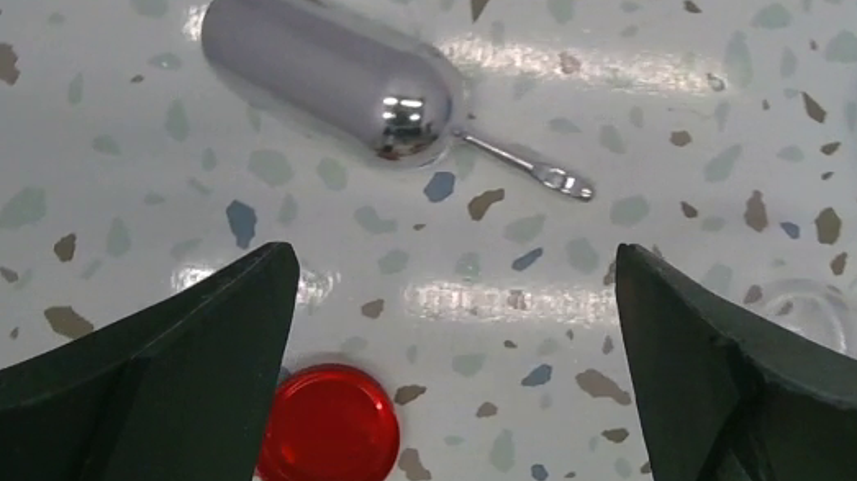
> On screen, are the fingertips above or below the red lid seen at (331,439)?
above
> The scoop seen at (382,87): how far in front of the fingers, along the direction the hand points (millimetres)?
about 106 millimetres
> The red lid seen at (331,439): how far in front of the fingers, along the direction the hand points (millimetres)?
about 15 millimetres
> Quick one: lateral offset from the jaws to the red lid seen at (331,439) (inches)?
left by 2.5 inches
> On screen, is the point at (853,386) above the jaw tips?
no
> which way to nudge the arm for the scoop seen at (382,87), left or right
left
